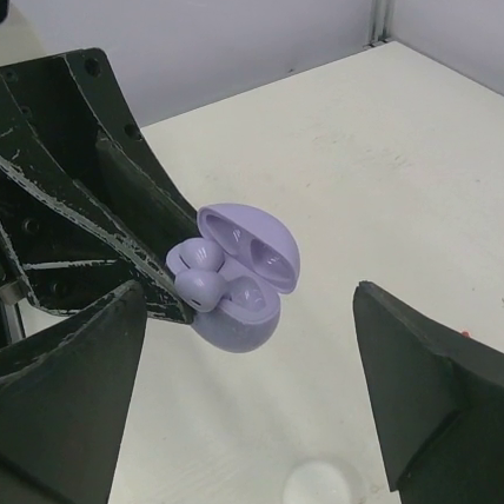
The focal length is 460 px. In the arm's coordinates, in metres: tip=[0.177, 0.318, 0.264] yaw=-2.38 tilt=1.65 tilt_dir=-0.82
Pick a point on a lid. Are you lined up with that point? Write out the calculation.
Lid: at (251, 234)
Spot straight below the gripper: (253, 316)
Error right in the image ≈ 0.001 m
Error up in the image ≈ 0.021 m
Image right, in the arm's axes = (cos(yaw), sin(yaw)) = (cos(-2.38), sin(-2.38)) = (-0.724, -0.690)
Image up, in the arm's axes = (-sin(yaw), cos(yaw)) = (0.690, -0.724)
Move = error right × image right + error up × image up = 0.001 × (-0.724, -0.690) + 0.021 × (0.690, -0.724) = (0.014, -0.016) m
Goal = tip + move = (0.177, 0.318) + (0.014, -0.016) = (0.191, 0.302) m
Length of the move = √(0.014² + (-0.016)²) = 0.021 m
Lined up (within 0.02 m)? 0.021 ≥ 0.02, so no
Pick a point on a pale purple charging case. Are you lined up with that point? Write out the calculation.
Pale purple charging case: at (259, 270)
Spot straight below the gripper: (253, 316)
Error right in the image ≈ 0.002 m
Error up in the image ≈ 0.016 m
Image right, in the arm's axes = (cos(yaw), sin(yaw)) = (cos(-2.38), sin(-2.38)) = (-0.724, -0.690)
Image up, in the arm's axes = (-sin(yaw), cos(yaw)) = (0.690, -0.724)
Move = error right × image right + error up × image up = 0.002 × (-0.724, -0.690) + 0.016 × (0.690, -0.724) = (0.010, -0.013) m
Goal = tip + move = (0.177, 0.318) + (0.010, -0.013) = (0.187, 0.305) m
Length of the move = √(0.010² + (-0.013)²) = 0.016 m
Lined up (within 0.02 m)? 0.016 < 0.02, so yes
